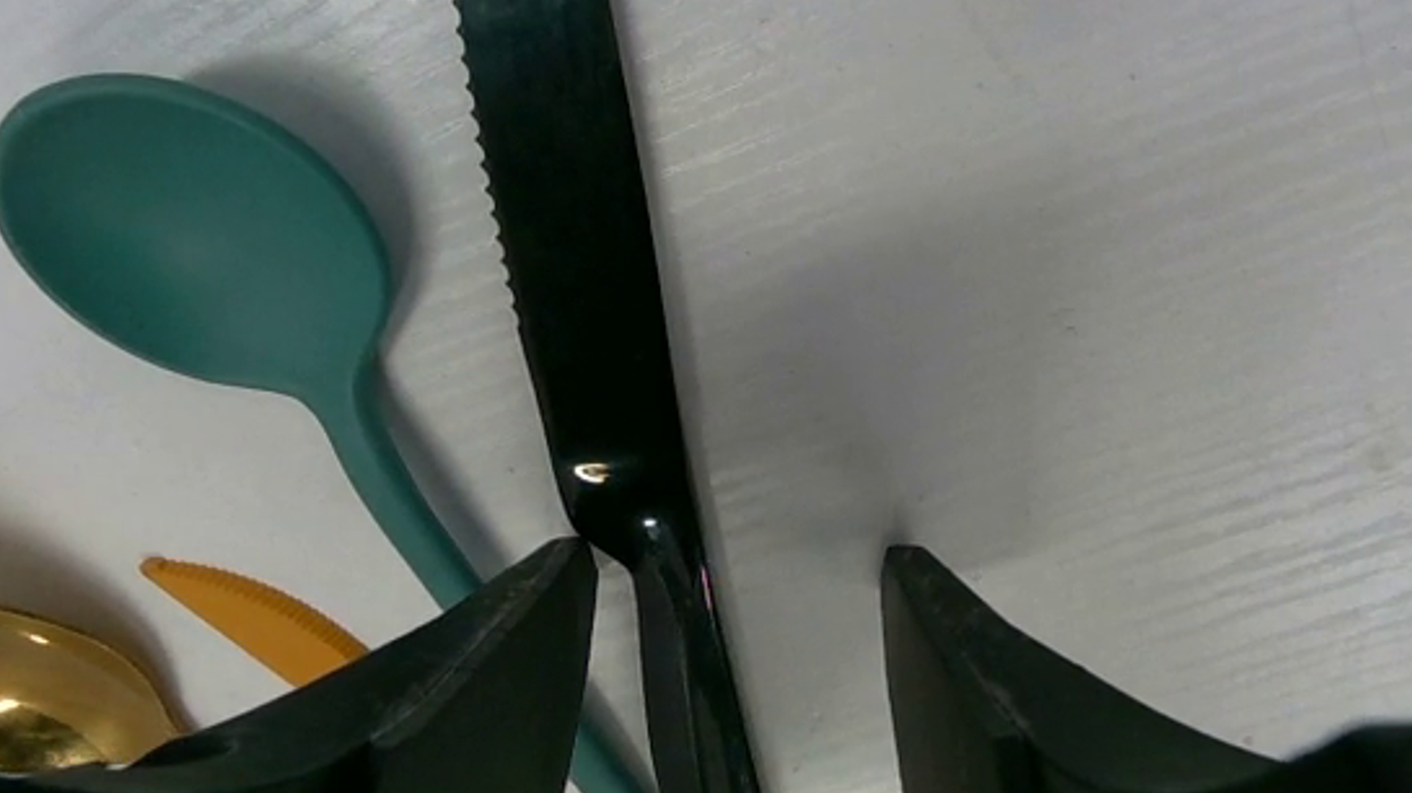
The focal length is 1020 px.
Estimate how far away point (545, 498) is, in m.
0.146
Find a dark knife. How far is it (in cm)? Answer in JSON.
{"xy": [540, 42], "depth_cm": 11.3}
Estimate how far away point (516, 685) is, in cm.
10.6
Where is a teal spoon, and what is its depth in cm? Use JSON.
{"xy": [167, 213], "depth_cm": 11.0}
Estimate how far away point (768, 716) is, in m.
0.164
